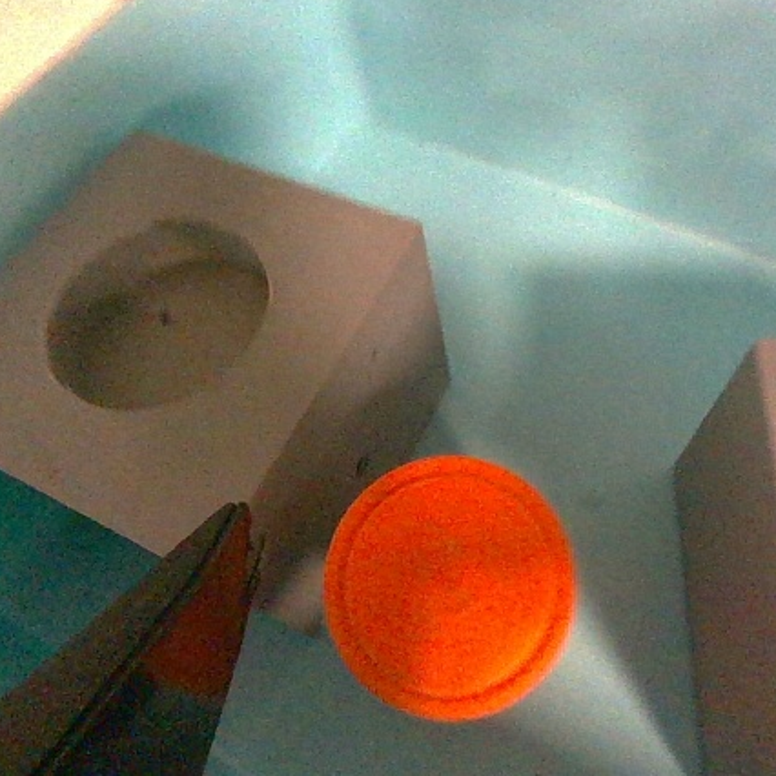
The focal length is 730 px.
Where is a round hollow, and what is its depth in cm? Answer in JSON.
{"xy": [161, 312], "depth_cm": 17.6}
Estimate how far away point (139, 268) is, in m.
0.18
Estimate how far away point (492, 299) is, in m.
0.26
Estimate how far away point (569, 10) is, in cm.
21.5
